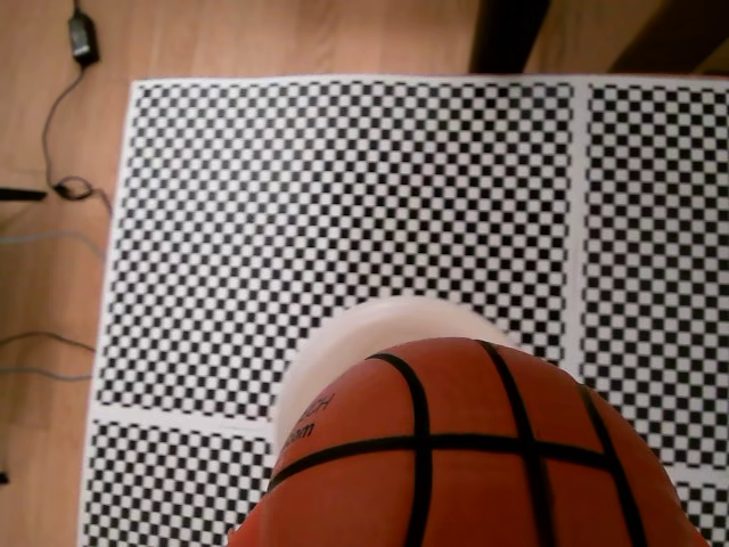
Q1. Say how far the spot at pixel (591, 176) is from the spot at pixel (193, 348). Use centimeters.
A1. The 3D distance between the spot at pixel (591, 176) and the spot at pixel (193, 348) comes to 25.5 cm.

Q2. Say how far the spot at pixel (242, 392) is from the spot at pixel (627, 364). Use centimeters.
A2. The 3D distance between the spot at pixel (242, 392) and the spot at pixel (627, 364) comes to 22.1 cm.

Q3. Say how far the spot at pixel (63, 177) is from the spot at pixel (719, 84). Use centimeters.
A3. The 3D distance between the spot at pixel (63, 177) and the spot at pixel (719, 84) comes to 105.9 cm.

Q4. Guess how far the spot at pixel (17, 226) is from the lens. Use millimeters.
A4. The camera sees the spot at pixel (17, 226) at a depth of 831 mm.

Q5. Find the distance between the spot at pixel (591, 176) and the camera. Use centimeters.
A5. Measured from the camera, the spot at pixel (591, 176) is 22.6 cm away.

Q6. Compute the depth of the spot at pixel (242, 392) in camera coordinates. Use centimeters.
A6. The range from the camera to the spot at pixel (242, 392) is 23.8 cm.

